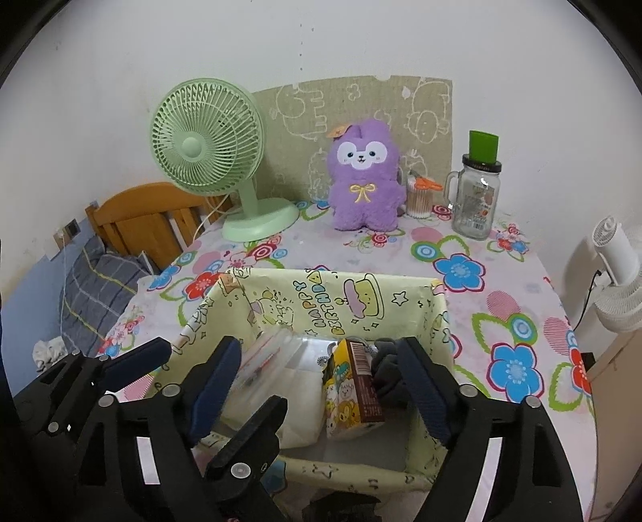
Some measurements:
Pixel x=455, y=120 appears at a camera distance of 37 cm.
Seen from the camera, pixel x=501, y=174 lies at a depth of 40 cm.
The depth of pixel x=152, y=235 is 78 cm.
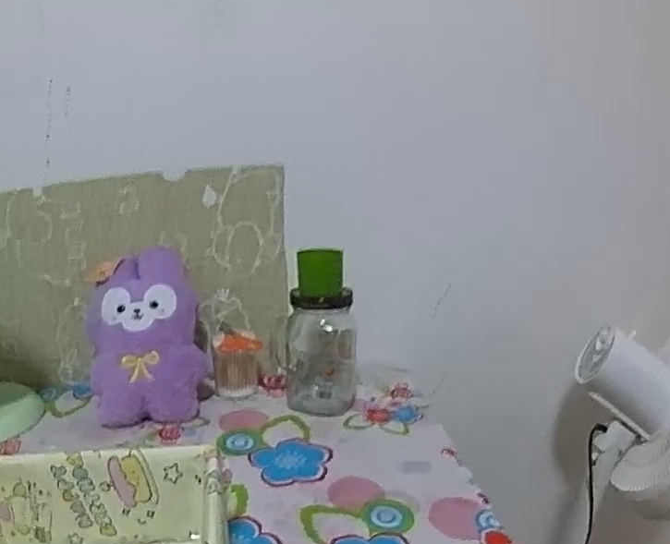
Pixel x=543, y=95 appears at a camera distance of 77 cm.
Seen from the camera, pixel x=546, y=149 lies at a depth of 78 cm.
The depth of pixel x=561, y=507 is 91 cm.
